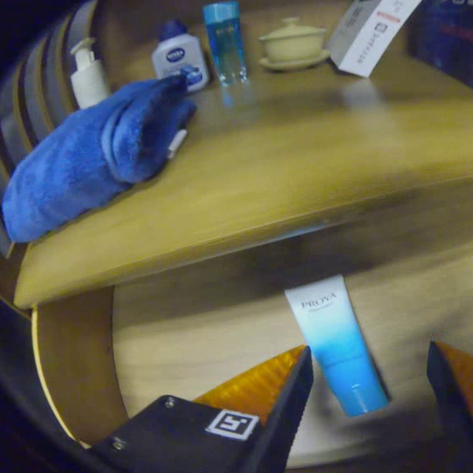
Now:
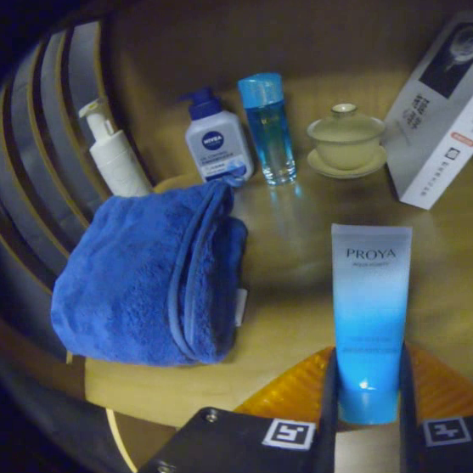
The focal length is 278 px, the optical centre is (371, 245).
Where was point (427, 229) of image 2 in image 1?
[367, 91]
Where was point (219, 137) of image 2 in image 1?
[181, 52]
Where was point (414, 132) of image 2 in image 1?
[350, 27]
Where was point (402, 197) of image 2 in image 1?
[340, 66]
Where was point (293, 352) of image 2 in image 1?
[217, 164]
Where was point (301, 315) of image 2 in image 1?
[233, 140]
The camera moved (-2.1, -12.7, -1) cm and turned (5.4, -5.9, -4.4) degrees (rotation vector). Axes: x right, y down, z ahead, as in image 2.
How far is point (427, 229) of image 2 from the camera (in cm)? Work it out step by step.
Same point in image 1: (367, 91)
Lens distortion: too large to triangulate
Depth ≈ 24.0 cm
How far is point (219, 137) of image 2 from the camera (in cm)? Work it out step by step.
Same point in image 1: (181, 52)
Lens distortion: too large to triangulate
Depth ≈ 23.4 cm
